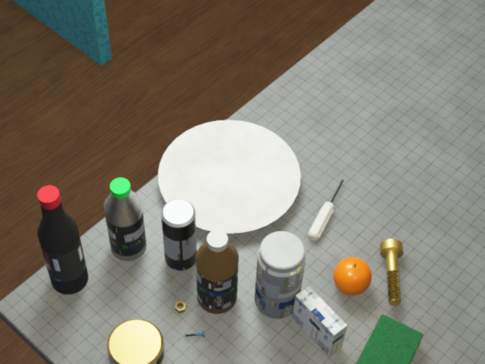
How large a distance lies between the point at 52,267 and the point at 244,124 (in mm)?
454

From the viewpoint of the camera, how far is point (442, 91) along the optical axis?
169.9 cm

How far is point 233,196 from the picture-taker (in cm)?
153.2

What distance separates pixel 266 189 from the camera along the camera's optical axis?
1.542 meters

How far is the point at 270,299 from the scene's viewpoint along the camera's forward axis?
1.347 metres

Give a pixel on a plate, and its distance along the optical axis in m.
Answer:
[230,175], 1.559 m

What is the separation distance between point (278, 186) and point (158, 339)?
0.364m

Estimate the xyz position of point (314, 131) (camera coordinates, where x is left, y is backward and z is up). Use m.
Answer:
(-0.133, -1.630, 0.093)

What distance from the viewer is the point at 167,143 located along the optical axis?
7.857 feet

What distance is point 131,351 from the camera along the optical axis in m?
1.317

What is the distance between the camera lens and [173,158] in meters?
1.560

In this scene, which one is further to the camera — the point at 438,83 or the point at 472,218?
the point at 438,83

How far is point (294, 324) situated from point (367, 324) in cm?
11.6

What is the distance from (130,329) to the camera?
4.392 ft

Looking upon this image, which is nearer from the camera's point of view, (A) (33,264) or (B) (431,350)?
(B) (431,350)

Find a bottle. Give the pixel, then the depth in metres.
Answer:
(61, 244), 1.300 metres

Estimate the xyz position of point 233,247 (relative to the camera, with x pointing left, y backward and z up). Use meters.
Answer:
(0.013, -1.325, -0.098)

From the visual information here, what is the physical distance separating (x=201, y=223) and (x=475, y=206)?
478 mm

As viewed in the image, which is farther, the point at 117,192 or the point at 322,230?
the point at 322,230
